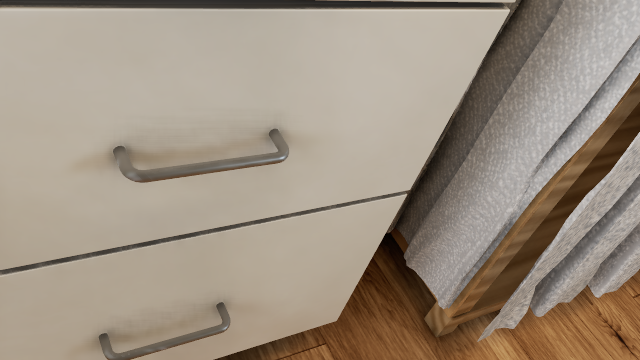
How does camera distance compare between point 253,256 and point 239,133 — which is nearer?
point 239,133

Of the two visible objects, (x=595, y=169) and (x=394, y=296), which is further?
(x=595, y=169)

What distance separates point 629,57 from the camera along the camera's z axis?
0.73 m

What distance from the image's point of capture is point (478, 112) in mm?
946

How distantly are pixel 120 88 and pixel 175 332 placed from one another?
1.303 feet

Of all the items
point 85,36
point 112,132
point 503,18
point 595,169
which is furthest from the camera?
point 595,169

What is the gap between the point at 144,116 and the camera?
1.548 feet

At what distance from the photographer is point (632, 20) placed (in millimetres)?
705

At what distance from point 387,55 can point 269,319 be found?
443 mm

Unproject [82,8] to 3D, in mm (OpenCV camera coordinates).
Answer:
(-151, -109, 385)

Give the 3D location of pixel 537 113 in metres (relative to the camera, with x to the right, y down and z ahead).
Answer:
(0.301, -0.092, 0.834)

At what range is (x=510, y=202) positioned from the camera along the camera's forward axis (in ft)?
2.95

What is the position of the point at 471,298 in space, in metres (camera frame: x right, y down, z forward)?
(0.267, 0.209, 1.065)

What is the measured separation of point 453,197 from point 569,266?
0.809 ft

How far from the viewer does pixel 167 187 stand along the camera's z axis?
1.785ft

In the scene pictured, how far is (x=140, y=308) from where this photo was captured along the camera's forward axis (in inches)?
26.33

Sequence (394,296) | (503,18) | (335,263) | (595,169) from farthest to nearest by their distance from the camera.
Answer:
1. (595,169)
2. (394,296)
3. (335,263)
4. (503,18)

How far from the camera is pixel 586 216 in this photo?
84.9 cm

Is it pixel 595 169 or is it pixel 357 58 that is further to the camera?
pixel 595 169

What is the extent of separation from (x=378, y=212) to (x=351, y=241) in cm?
5.6

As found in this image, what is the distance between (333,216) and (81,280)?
0.29m

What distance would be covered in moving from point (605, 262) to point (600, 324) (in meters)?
0.19

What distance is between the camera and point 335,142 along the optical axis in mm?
612
